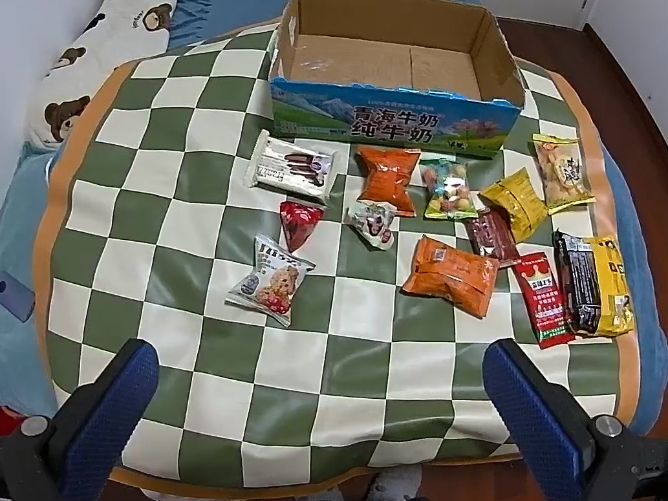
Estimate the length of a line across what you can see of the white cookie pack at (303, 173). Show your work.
Physical size: about 9.5 cm
Endpoints: (252, 157), (333, 183)
Size in pixels = sqrt((333 - 252)^2 + (183 - 157)^2) = 85 px
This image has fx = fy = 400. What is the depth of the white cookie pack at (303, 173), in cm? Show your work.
Distance = focal length * physical size / size in pixels = 400 * 9.5 / 85 = 44.7 cm
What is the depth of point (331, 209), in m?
0.424
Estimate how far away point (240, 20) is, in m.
1.199
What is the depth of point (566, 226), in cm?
41.9
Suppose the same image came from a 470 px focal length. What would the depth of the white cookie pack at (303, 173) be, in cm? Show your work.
Distance = focal length * physical size / size in pixels = 470 * 9.5 / 85 = 52.5 cm
